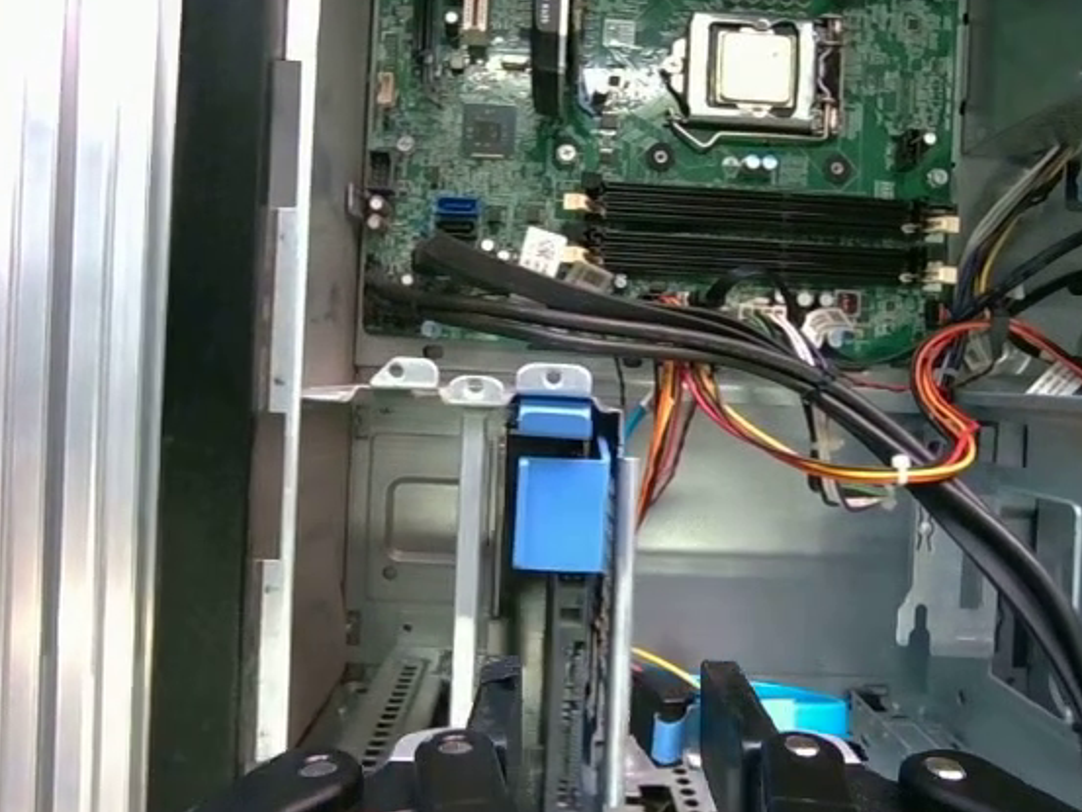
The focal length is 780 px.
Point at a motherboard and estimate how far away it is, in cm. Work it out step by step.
Position in the image: (638, 100)
Edge pixels: (371, 115), (954, 133)
Apparent size = sqrt((954 - 371)**2 + (133 - 115)**2) = 583 px
True size ~ 24.6 cm
Depth = focal length * true size / apparent size = 780 * 24.6 / 583 = 32.9 cm
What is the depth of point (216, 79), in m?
0.159
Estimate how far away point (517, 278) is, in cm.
25.0
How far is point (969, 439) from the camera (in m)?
0.260
